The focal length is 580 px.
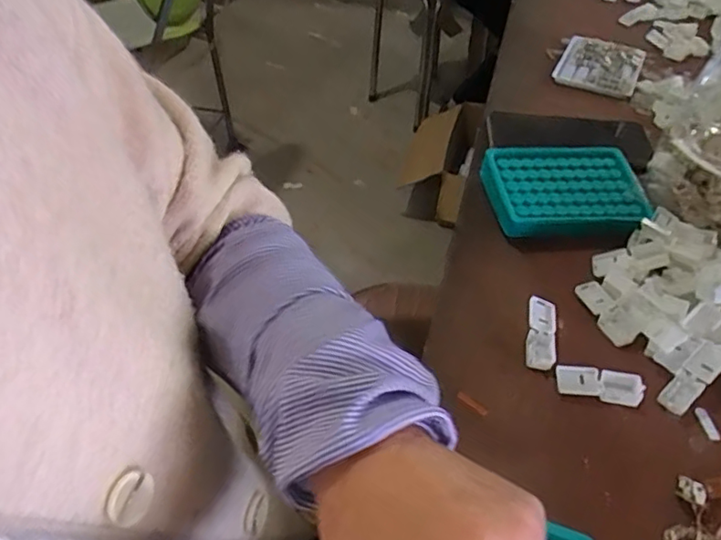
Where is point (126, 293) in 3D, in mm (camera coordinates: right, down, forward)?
(-103, 10, 254)

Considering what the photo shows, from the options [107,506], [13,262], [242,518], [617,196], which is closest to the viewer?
[13,262]

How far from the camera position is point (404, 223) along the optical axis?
5.925ft

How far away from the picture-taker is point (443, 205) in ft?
5.167

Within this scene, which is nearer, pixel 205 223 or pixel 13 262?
pixel 13 262

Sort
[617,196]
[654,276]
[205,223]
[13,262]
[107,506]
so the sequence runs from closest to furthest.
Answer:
[13,262] < [107,506] < [205,223] < [654,276] < [617,196]

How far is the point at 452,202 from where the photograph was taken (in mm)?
1551

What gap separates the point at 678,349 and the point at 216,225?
1.079 ft

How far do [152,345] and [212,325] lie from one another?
0.062m

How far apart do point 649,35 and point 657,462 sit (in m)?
0.687

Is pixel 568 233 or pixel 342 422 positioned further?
pixel 568 233

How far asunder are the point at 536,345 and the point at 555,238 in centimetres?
11.9

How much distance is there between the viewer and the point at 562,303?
0.452m

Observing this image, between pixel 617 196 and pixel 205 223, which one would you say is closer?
pixel 205 223

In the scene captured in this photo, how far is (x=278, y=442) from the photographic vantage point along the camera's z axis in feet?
0.823

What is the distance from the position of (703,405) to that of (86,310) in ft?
1.267

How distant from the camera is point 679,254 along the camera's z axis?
0.460 m

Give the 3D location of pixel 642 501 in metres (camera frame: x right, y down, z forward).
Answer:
(0.168, 0.138, 0.346)

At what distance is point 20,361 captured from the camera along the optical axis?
0.207 m

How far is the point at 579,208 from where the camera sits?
0.514 m

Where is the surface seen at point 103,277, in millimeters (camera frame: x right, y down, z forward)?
(-107, 3, 242)

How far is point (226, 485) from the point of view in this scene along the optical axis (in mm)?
301

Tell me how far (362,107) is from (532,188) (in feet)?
6.041
